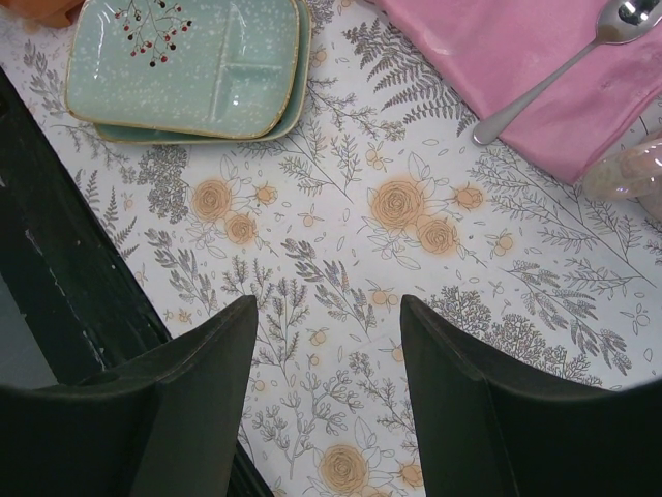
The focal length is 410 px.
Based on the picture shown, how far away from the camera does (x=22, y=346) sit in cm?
41.8

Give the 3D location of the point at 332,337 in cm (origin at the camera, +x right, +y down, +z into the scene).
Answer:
(0.1, 7.0, 33.9)

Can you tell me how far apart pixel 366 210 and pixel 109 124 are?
0.792 feet

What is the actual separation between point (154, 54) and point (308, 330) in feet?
0.955

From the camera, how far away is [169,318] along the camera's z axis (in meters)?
0.377

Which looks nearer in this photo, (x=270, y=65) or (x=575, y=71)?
(x=575, y=71)

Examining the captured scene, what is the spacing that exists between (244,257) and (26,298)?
0.830 feet

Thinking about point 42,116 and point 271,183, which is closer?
point 271,183

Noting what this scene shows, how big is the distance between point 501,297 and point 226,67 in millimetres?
300

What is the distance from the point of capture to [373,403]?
0.326 metres

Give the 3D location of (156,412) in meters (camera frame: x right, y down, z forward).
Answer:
(-0.028, 0.026, 0.065)

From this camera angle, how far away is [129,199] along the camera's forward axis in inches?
15.74

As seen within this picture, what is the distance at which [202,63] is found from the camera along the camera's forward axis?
36.3 cm

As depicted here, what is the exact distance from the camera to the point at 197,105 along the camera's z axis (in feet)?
1.181

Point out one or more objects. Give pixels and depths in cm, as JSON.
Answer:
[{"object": "pink cloth mat", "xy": [517, 41], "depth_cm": 31.5}, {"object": "pink mug", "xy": [626, 171], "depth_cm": 22.2}, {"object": "spoon", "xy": [559, 68], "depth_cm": 30.8}, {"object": "pale green divided tray", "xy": [186, 62], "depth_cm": 36.7}]

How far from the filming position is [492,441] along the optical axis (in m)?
0.063

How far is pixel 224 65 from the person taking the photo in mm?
354
